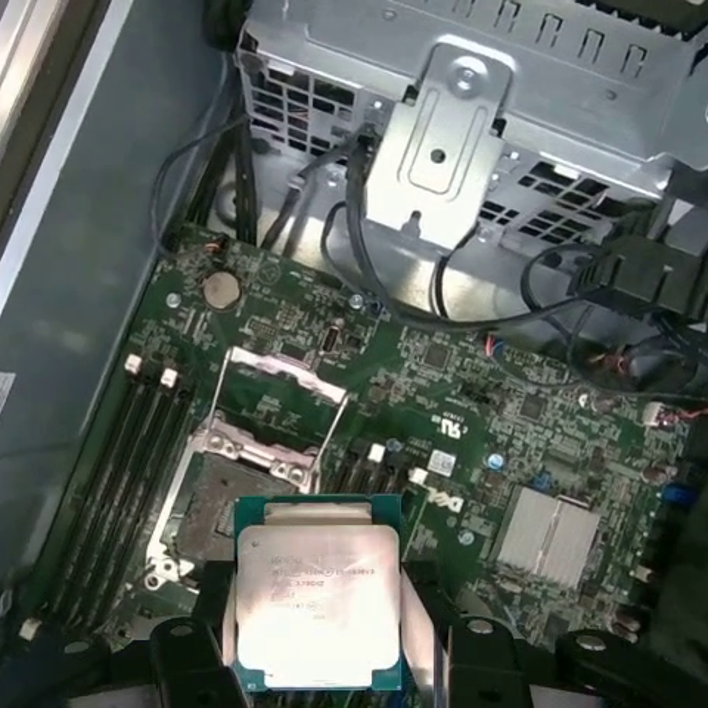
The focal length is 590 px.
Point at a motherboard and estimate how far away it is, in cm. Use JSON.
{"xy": [530, 500], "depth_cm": 30.5}
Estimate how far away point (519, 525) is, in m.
0.30
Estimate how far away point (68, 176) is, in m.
0.19
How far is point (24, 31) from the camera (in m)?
0.36
